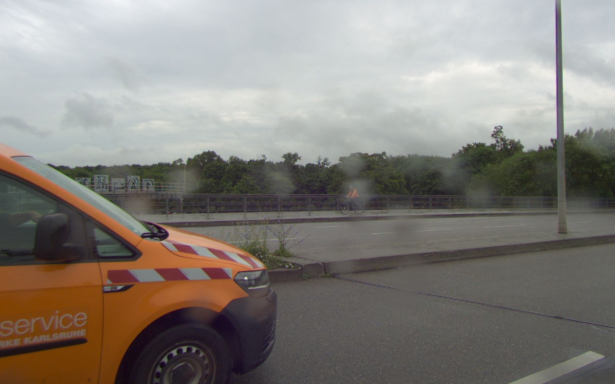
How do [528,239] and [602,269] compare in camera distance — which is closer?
[602,269]

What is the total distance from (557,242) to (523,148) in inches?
2048

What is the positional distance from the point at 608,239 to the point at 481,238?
4686mm

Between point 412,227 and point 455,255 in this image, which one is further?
point 412,227

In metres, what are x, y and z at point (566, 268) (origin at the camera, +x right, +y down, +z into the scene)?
(4.33, 1.23, 6.65)

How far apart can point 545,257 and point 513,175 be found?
46.3 meters

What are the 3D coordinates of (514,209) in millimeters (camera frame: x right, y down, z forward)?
(15480, 1253, 29472)

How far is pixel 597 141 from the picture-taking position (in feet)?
154

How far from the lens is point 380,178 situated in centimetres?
7854

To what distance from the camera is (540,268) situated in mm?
6608

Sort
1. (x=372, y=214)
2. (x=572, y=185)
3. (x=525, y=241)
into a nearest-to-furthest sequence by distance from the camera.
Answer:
1. (x=525, y=241)
2. (x=372, y=214)
3. (x=572, y=185)

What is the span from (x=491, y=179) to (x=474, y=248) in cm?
5973

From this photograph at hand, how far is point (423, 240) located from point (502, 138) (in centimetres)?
6851

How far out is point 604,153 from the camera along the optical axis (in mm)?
44351

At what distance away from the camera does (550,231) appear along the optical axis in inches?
403

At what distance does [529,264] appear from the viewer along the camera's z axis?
7.04 meters

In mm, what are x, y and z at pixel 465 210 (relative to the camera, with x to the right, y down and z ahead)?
(10745, 1188, 26786)

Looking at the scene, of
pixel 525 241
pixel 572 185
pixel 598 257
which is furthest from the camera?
pixel 572 185

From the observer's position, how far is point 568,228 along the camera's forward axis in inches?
434

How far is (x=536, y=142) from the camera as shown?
5115 cm

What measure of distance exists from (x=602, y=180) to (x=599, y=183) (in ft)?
1.76

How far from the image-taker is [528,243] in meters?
9.13

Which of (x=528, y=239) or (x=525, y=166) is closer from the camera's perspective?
(x=528, y=239)
